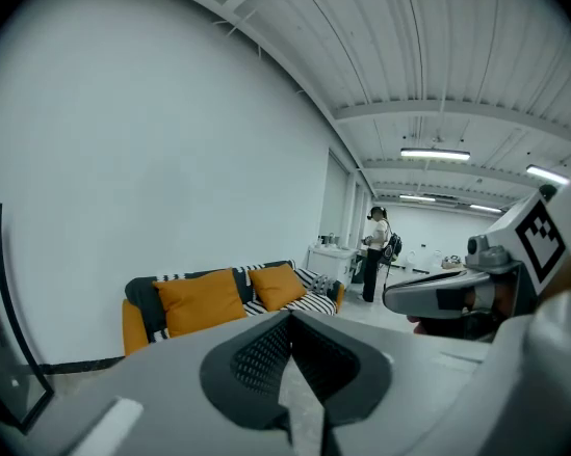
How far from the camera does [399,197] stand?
14.875ft

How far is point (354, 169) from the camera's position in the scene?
3.404 metres

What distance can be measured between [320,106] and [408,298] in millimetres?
2324

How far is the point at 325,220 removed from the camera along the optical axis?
2758 mm

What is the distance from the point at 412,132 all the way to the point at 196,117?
294.5cm

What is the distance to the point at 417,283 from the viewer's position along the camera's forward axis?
118 millimetres

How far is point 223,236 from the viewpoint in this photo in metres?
1.143

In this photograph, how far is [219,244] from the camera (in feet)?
3.693

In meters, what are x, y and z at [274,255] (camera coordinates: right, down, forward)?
(-0.119, 0.277, 1.591)

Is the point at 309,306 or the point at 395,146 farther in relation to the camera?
the point at 395,146

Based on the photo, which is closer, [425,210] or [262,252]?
[262,252]

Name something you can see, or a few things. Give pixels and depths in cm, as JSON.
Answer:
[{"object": "backpack", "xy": [394, 245], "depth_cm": 196.2}]

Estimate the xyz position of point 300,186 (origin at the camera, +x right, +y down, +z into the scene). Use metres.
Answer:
(0.168, -0.492, 1.816)

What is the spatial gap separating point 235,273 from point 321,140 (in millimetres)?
2108

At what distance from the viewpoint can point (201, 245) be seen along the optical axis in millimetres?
1018

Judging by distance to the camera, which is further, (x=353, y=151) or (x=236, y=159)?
(x=353, y=151)

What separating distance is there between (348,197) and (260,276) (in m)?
3.051

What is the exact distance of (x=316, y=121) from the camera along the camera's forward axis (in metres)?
1.971
